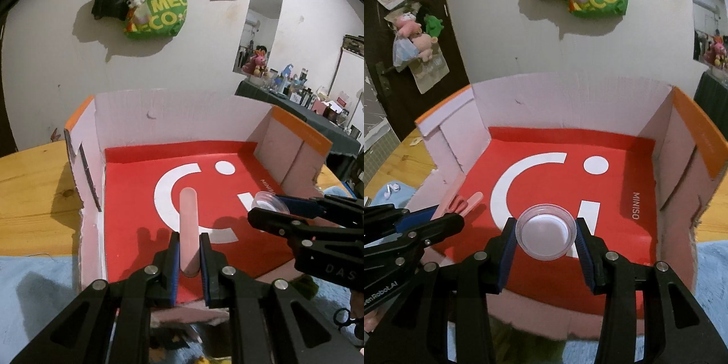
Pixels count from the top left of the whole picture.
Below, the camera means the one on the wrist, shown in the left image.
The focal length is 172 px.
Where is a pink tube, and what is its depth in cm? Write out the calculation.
Position in the image: (188, 224)
Opposite edges: (179, 232), (199, 232)
Apparent size = 199 - 179 = 20 px
Physical size ≈ 1.3 cm
Depth = focal length * physical size / apparent size = 172 * 1.3 / 20 = 11.2 cm
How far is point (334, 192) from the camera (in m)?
0.277
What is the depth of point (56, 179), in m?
0.207
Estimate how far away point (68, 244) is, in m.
0.148
